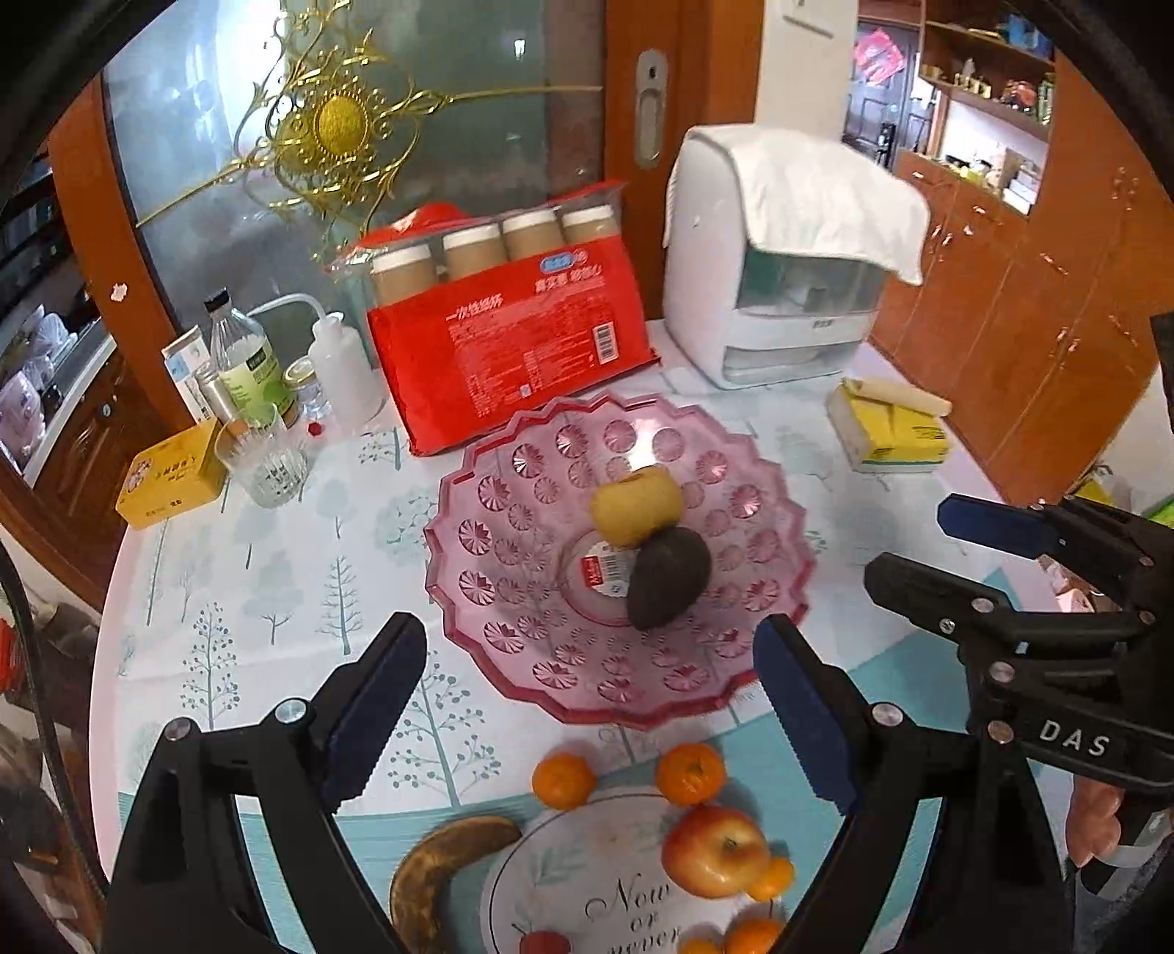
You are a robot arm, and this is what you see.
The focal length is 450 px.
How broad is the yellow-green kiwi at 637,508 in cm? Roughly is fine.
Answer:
5 centimetres
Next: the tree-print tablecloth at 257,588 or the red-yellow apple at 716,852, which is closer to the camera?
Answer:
The red-yellow apple
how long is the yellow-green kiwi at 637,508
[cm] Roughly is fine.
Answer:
7 centimetres
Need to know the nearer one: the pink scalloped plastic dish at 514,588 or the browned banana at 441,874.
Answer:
The browned banana
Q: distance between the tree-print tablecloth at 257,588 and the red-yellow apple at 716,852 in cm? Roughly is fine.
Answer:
43 centimetres
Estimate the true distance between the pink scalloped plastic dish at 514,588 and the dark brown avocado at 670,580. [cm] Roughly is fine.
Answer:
12 centimetres
